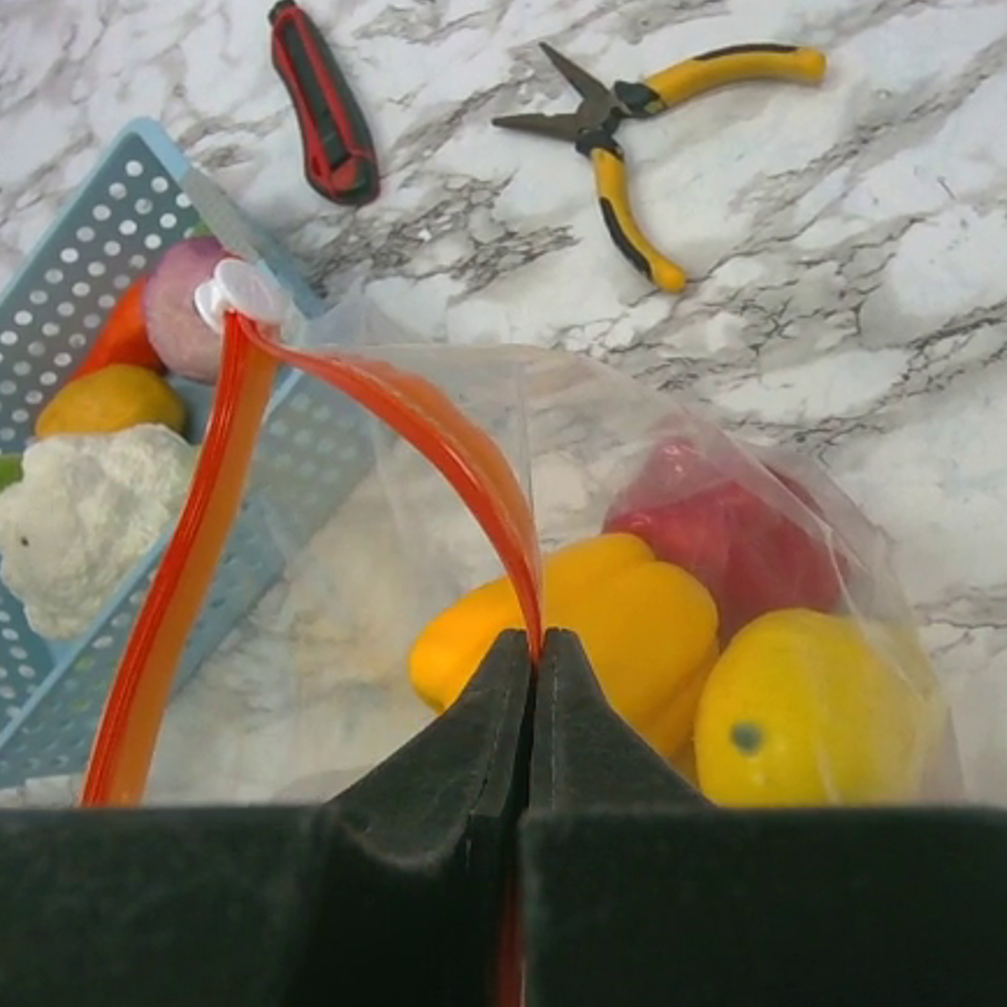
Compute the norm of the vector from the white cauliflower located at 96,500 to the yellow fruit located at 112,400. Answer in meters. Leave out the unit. 0.072
